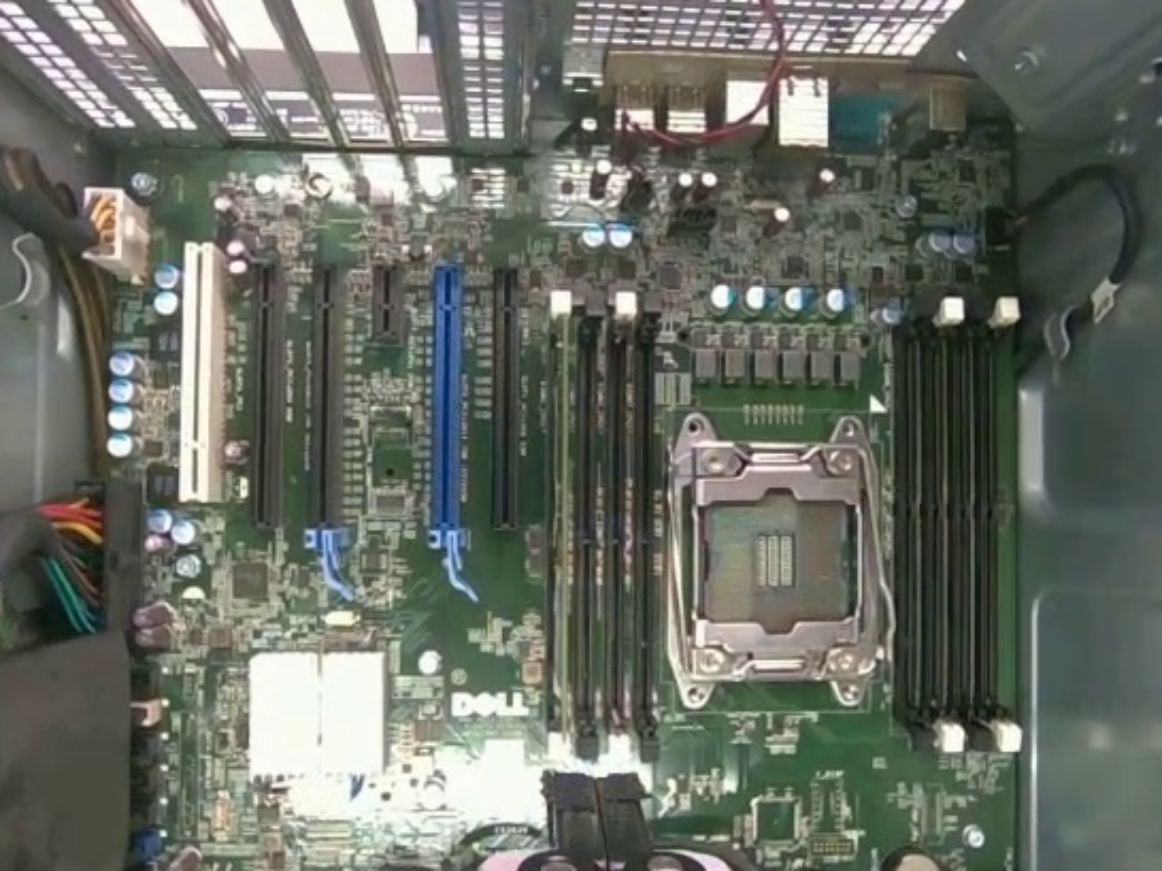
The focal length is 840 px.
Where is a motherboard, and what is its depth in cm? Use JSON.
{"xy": [571, 458], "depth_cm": 29.5}
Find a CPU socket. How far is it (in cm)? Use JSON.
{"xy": [779, 595], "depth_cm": 29.6}
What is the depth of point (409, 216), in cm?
29.5
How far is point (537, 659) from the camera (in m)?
0.294
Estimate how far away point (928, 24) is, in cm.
25.0
